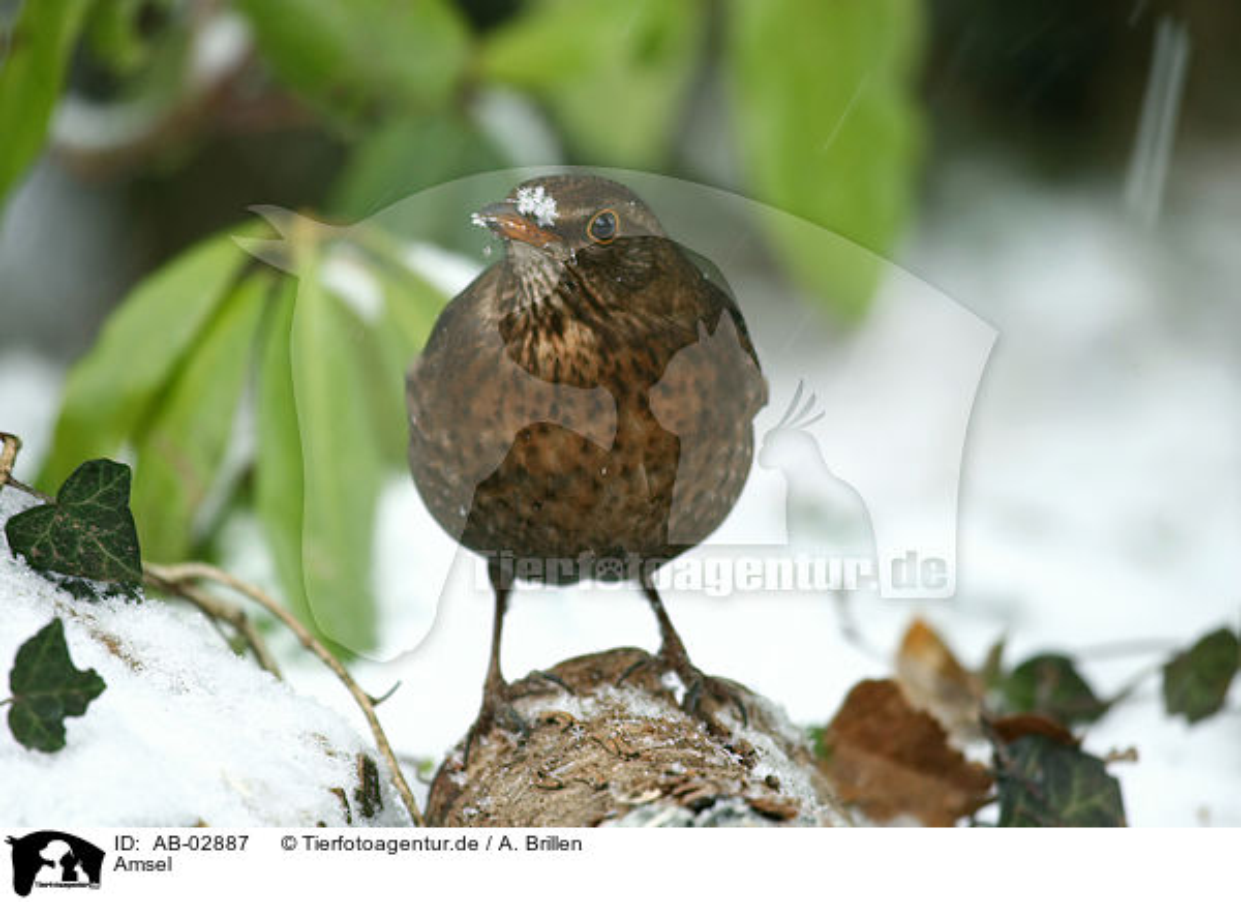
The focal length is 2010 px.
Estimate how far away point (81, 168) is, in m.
0.906
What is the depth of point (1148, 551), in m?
0.871
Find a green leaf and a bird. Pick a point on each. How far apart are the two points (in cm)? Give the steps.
Green leaf: at (336, 458), depth: about 64.8 cm
Bird: at (584, 410), depth: about 59.1 cm
Offset across the image: about 8.2 cm
Depth offset = 64.8 - 59.1 = 5.7 cm
Distance = sqrt(offset across the image^2 + depth offset^2) = sqrt(8.2^2 + 5.7^2) = 10.0 cm
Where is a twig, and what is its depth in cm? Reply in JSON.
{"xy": [309, 644], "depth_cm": 62.7}
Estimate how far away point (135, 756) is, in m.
0.586
